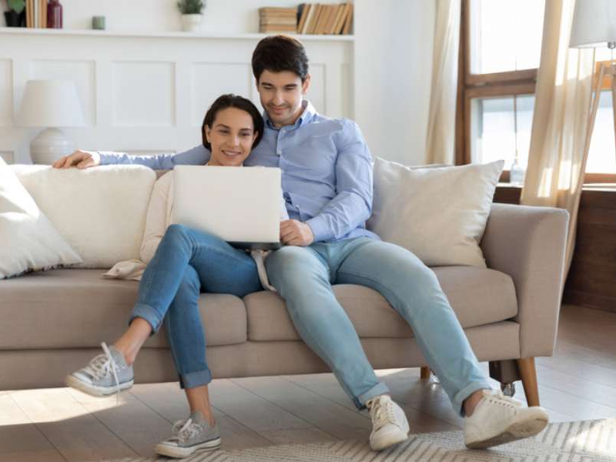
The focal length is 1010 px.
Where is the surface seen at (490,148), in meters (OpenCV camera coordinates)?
(1.07, -0.49, 5.97)

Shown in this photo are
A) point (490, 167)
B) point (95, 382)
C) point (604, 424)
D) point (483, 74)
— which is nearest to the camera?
point (95, 382)

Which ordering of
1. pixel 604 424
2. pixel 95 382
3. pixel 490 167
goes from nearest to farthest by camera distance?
1. pixel 95 382
2. pixel 604 424
3. pixel 490 167

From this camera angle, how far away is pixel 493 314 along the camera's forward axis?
110 inches

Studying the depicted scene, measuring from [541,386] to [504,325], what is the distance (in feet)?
1.69

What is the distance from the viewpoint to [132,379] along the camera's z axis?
2.37 m

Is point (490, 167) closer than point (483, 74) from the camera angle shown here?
Yes

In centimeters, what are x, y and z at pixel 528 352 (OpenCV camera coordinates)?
(62, 34, 283)

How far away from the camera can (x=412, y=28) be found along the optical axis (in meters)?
6.39

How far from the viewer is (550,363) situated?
360cm

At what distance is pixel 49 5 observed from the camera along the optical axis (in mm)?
5829

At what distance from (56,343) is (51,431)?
35cm

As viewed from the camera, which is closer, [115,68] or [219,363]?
[219,363]

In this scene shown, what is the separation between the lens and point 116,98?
5.98 m

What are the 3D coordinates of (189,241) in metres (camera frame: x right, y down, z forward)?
(-0.29, 0.03, 2.52)

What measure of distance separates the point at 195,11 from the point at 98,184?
124 inches

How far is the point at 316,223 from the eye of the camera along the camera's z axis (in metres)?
2.81

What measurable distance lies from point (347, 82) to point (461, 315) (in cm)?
381

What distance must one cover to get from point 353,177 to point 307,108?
29 centimetres

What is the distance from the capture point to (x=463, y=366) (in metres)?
2.41

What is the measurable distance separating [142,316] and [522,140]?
12.2ft

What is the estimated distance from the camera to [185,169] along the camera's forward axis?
8.47 ft

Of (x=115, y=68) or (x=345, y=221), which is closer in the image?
(x=345, y=221)
